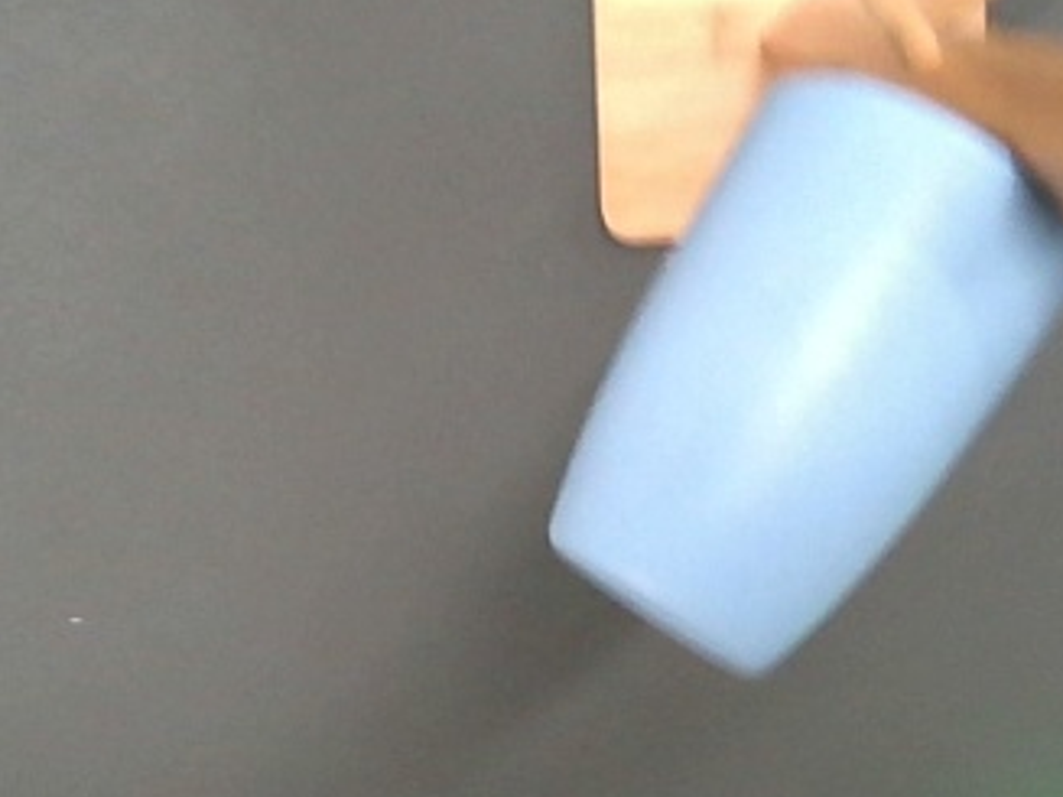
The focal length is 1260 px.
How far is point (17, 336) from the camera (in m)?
0.57
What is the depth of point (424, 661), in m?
0.63
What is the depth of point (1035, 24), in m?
0.52
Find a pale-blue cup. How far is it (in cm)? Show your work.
Pixel: (859, 287)
Edge pixels: (661, 626), (962, 120)
Apparent span = √((962 − 661)² + (626 − 120)²) = 589 px
Physical span ≈ 11.1 cm
Distance = focal length × physical span ÷ apparent span = 1260 × 11.1 ÷ 589 = 23.7 cm
